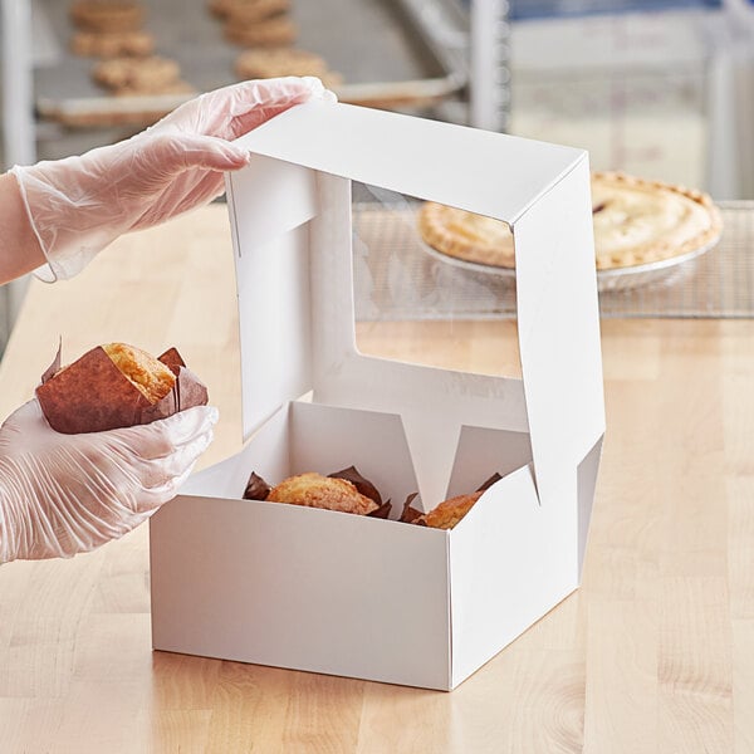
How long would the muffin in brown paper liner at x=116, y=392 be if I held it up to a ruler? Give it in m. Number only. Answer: 0.08
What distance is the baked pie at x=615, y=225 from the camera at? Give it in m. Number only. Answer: 1.53
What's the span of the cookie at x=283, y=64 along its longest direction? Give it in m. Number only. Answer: 0.12
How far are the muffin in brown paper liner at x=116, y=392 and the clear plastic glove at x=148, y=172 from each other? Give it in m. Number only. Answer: 0.15
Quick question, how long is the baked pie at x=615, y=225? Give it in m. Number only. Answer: 0.21
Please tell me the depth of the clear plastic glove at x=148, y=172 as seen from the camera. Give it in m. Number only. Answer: 1.17
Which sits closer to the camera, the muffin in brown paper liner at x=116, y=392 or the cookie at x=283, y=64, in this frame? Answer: muffin in brown paper liner
